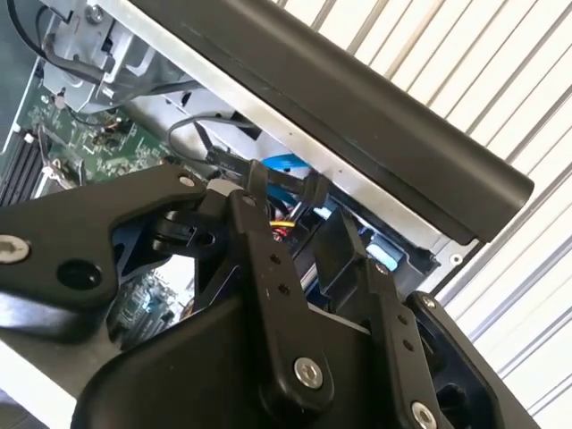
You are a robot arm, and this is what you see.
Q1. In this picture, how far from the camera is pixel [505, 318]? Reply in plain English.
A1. Looks like 314 millimetres.

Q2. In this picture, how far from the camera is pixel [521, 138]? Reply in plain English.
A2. Looks like 286 millimetres.

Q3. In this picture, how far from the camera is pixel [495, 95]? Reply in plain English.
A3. Looks like 286 millimetres.

